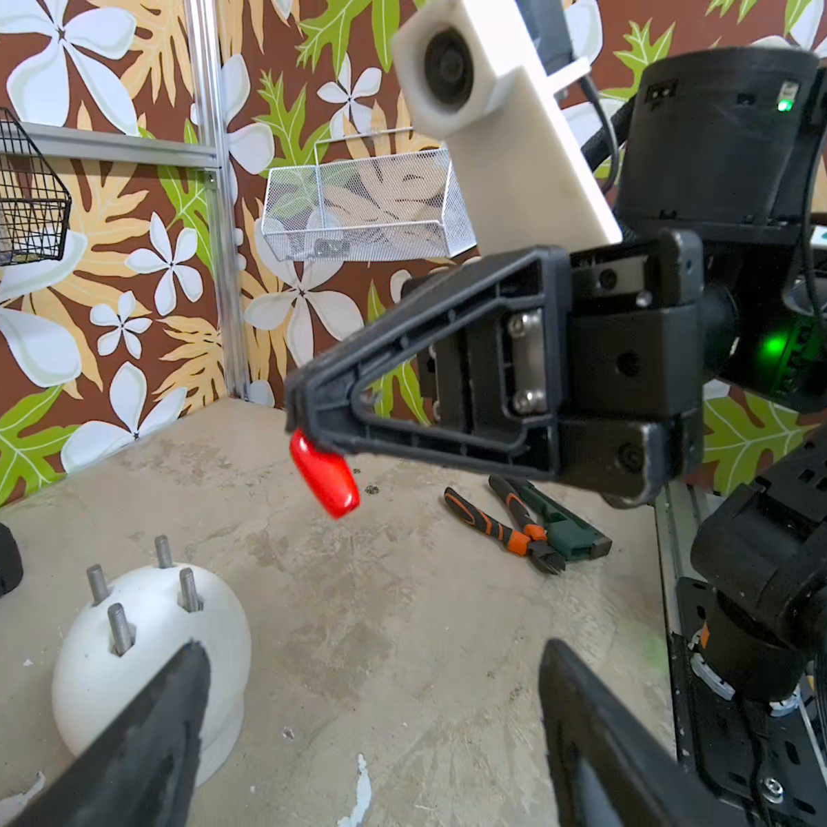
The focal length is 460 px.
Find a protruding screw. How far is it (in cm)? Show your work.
Location: (123, 639)
Edges: (117, 603), (124, 652)
Span in the image = √((124 − 117)² + (652 − 603)²) = 49 px
Real span ≈ 2.7 cm
Depth = focal length × real span / span in the image = 460 × 2.7 / 49 = 25.3 cm
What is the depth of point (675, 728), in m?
0.342
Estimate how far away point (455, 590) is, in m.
0.456
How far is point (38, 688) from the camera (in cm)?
35.4
